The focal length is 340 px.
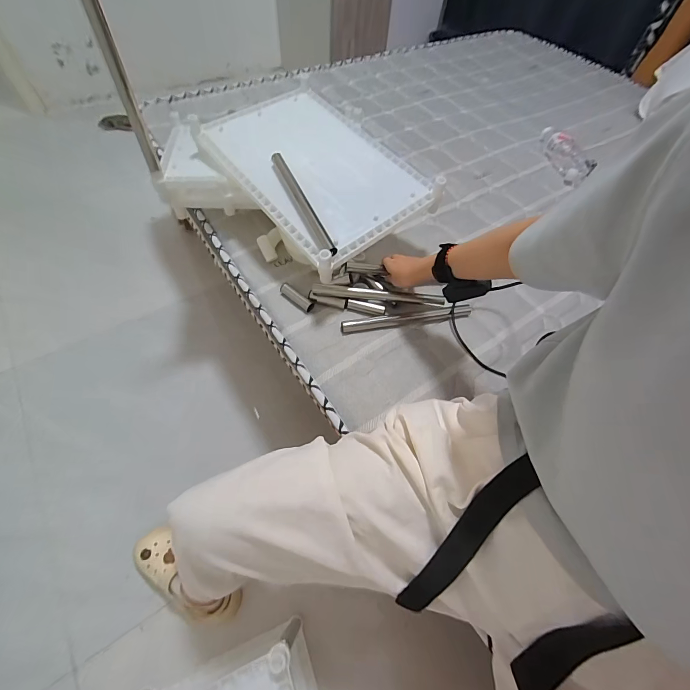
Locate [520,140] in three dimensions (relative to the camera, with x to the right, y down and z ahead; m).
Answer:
(0.558, -0.652, 1.095)

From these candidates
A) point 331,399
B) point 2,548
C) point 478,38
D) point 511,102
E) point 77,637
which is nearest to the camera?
point 331,399

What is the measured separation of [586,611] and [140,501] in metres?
0.908

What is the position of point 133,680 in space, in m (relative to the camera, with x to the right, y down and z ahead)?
(-0.392, 0.623, 0.639)

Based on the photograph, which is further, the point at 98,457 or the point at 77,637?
the point at 98,457

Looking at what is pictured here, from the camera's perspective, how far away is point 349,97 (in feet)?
3.888

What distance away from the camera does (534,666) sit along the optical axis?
0.327 meters

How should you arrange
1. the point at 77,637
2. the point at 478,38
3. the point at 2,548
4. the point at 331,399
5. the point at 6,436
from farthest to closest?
1. the point at 478,38
2. the point at 6,436
3. the point at 2,548
4. the point at 77,637
5. the point at 331,399

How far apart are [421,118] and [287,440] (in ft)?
3.570

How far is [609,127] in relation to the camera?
119.8 centimetres

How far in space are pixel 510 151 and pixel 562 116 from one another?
40.8cm

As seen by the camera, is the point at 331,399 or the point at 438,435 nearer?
the point at 438,435

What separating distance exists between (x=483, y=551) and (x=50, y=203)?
1.809 metres

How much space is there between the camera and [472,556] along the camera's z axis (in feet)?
1.194

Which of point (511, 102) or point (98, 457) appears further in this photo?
point (511, 102)

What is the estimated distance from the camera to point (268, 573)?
444mm

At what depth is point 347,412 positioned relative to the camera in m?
0.565

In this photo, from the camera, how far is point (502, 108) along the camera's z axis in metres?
1.225

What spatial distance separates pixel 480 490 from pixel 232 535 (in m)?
0.288

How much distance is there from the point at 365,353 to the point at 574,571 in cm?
40.0

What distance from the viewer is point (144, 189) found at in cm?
147.9

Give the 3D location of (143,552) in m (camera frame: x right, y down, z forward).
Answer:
(-0.420, 0.433, 0.718)

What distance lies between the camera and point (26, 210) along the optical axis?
1310mm
